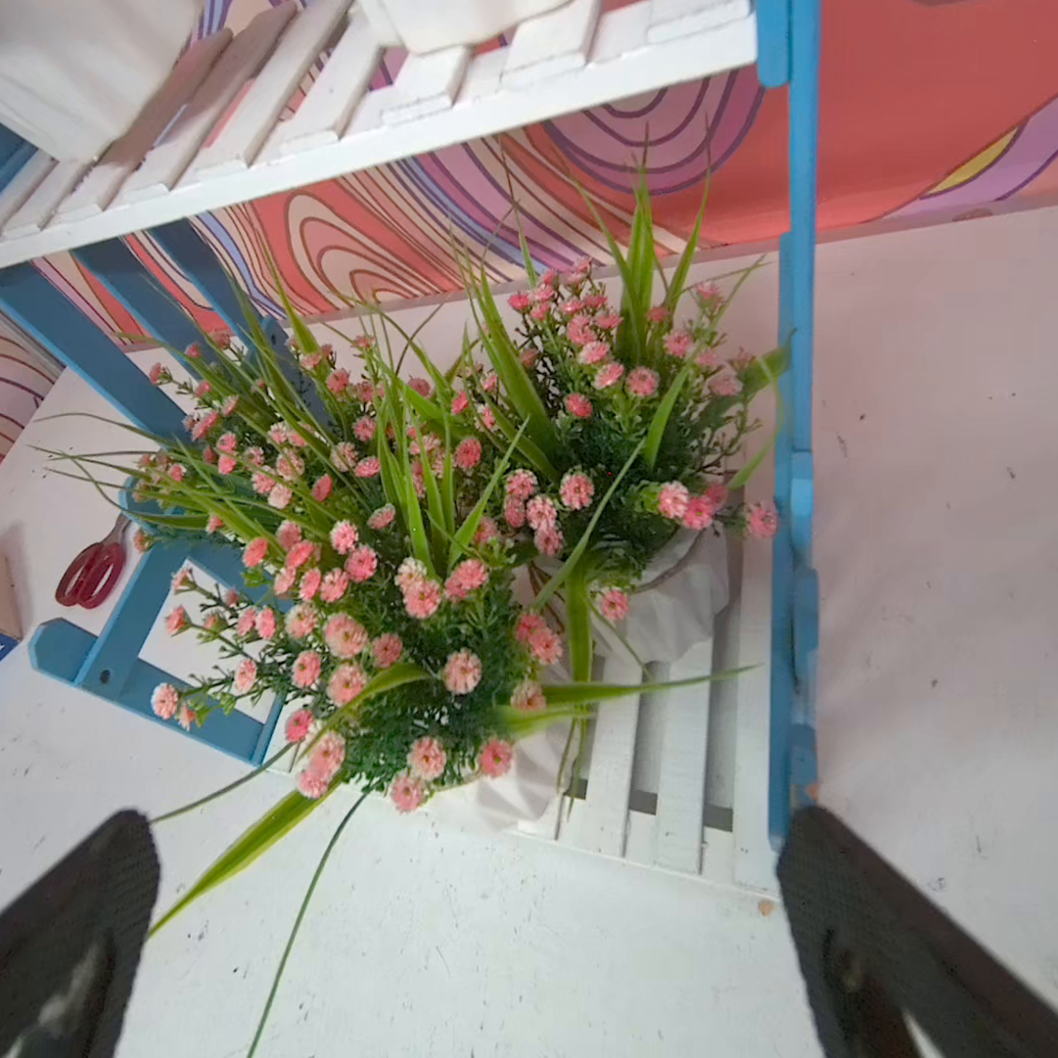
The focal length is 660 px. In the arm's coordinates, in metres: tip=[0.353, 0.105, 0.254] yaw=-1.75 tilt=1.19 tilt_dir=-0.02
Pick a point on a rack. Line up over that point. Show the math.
Rack: pixel (798, 310)
Going straight down, the gripper lands at: (684, 988)
Gap right in the picture ≈ 0.078 m
Gap up in the picture ≈ 0.122 m
Picture right, in the arm's axes = (cos(yaw), sin(yaw)) = (cos(-1.75), sin(-1.75)) = (-0.178, -0.984)
Picture up, in the arm's axes = (-sin(yaw), cos(yaw)) = (0.984, -0.178)
Move = gap right × picture right + gap up × picture up = 0.078 × (-0.178, -0.984) + 0.122 × (0.984, -0.178) = (0.106, -0.098) m
Goal = tip + move = (0.353, 0.105) + (0.106, -0.098) = (0.459, 0.007) m
Distance to move = √(0.106² + (-0.098)²) = 0.144 m
Already lined up (within 0.02 m)? 0.144 ≥ 0.02, so no
